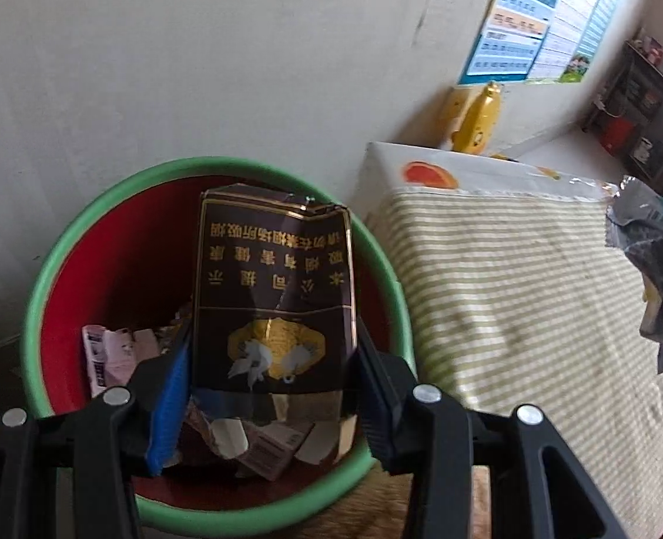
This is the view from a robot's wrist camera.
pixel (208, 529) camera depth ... 0.126 m.
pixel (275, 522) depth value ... 0.136 m.
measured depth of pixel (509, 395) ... 0.243 m.
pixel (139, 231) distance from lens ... 0.255 m.
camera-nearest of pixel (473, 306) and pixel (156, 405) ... Pixel (156, 405).
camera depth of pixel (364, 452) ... 0.172 m.
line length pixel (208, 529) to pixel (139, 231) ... 0.221 m.
